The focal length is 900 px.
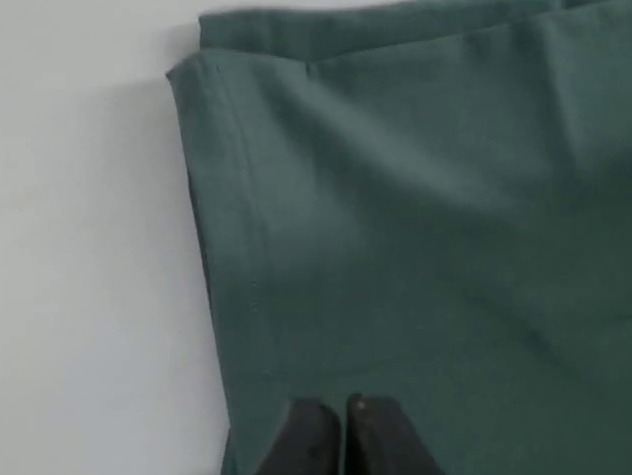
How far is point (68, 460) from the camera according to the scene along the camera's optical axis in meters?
0.317

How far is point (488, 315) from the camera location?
0.319 m

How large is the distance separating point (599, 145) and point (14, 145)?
21.6cm

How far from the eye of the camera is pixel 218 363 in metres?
0.325

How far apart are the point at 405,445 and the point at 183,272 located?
0.239 metres

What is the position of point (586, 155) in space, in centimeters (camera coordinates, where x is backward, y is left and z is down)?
(-32.5, -9.8, -3.0)

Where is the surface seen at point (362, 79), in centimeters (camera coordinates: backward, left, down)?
(-34.1, -1.8, -6.0)

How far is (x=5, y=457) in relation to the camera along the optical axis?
1.039 ft

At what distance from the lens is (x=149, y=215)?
335 millimetres

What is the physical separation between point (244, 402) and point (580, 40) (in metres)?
0.183

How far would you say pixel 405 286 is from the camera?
321 mm

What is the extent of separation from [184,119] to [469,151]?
0.353ft

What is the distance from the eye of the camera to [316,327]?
32.0 cm

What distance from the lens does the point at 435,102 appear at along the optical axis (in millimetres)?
336

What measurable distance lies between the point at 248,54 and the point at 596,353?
0.556ft

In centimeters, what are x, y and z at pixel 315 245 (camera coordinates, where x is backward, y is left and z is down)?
(-32.4, 0.0, 0.3)

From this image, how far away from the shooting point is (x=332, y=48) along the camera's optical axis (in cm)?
34.8

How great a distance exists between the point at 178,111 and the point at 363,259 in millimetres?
91
